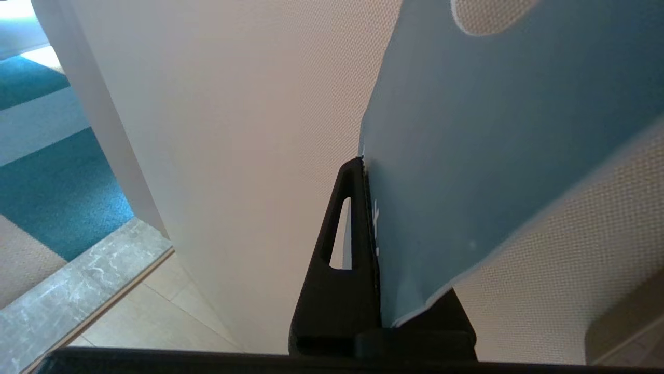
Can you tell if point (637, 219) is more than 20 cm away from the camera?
nope

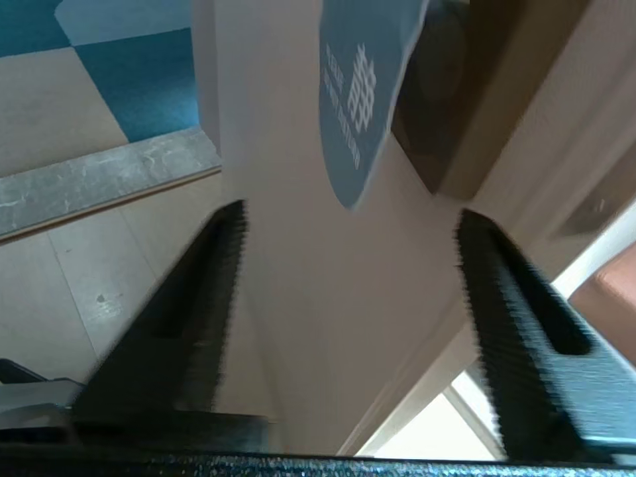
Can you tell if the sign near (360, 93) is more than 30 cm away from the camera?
nope

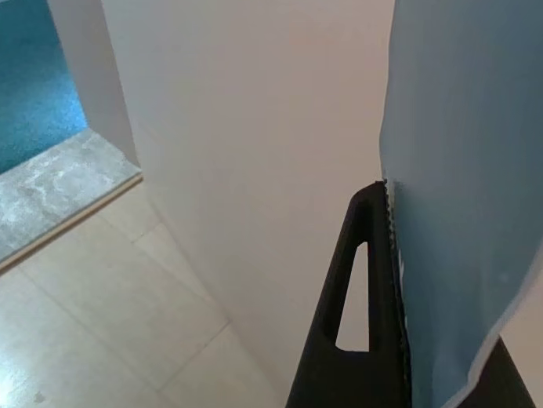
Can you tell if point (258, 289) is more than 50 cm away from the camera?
yep

